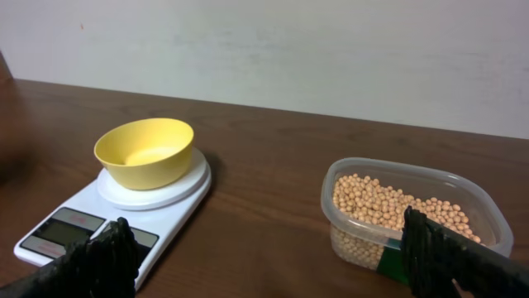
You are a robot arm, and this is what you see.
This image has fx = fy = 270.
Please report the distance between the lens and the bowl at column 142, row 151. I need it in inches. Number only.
15.0

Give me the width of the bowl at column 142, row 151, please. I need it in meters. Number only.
0.109

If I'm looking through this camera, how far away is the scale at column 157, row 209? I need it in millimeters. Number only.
317

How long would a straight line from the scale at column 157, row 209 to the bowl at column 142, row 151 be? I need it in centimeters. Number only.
10.3

